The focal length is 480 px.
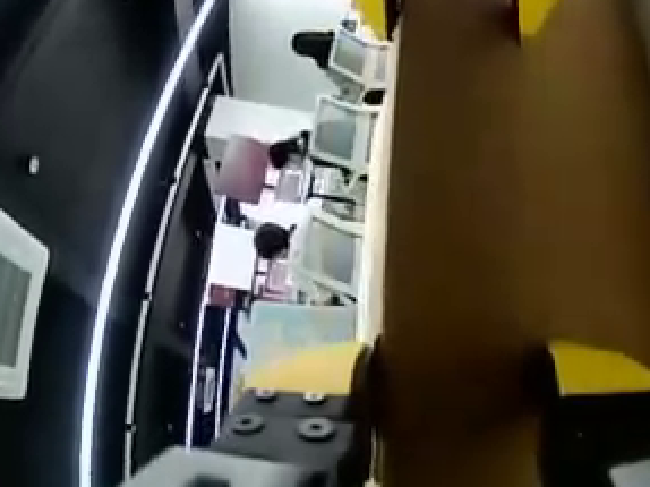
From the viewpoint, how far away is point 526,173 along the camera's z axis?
14.1cm

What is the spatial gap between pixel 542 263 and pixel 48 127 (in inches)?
144.26

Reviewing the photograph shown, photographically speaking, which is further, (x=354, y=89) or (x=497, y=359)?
(x=354, y=89)

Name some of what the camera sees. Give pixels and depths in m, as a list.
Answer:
- shoe box lid (467, 270): 0.132 m

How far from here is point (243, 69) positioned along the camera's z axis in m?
5.889

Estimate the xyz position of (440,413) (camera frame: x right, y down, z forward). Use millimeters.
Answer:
(28, 46, 120)

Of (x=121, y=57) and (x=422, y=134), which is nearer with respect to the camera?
(x=422, y=134)

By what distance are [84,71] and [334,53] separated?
202.8 cm

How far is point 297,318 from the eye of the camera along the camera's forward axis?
1.152 metres

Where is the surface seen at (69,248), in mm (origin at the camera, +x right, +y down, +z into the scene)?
(-2102, 143, 3502)

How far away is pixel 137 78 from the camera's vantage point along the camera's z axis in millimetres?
4059

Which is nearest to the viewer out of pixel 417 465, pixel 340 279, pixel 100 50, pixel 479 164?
pixel 417 465

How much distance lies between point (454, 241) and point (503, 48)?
0.246 ft

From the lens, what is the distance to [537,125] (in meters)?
0.146

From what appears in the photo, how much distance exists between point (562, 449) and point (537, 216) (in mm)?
83

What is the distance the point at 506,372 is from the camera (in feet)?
0.405

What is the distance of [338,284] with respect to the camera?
98.21 inches

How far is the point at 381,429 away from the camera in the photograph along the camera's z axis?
0.117 metres
